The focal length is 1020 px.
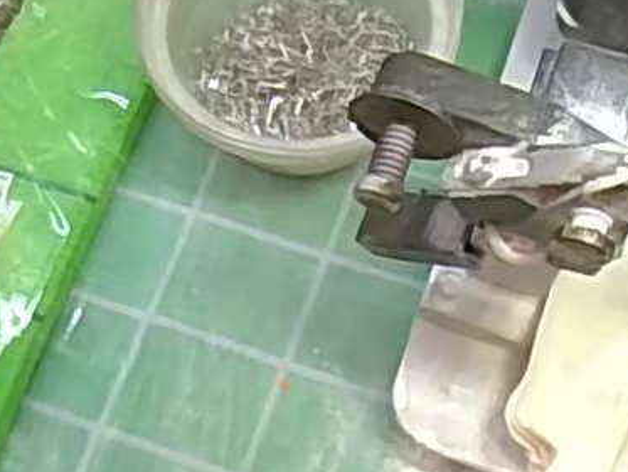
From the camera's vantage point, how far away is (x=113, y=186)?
34.5 centimetres

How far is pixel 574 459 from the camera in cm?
28.8

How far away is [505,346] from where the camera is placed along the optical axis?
0.977 feet

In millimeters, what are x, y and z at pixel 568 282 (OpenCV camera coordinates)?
(78, 14, 311)

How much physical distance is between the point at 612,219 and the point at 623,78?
4.2 centimetres

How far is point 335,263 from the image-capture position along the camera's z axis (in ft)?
1.116

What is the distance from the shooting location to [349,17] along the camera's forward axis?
0.351m

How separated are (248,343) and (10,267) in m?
0.080

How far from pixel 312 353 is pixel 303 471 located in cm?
3.7

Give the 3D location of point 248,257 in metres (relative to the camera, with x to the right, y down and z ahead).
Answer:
(-0.022, 0.007, 0.342)

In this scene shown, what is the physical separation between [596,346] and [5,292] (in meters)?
0.183

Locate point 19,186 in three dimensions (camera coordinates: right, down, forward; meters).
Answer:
(-0.097, -0.016, 0.340)

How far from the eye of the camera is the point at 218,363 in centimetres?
32.9

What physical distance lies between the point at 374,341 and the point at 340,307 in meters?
0.016

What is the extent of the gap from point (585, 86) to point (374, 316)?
0.438 feet

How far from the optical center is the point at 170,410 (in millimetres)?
323

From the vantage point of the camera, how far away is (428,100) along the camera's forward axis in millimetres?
207

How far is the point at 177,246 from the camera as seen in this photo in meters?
0.344
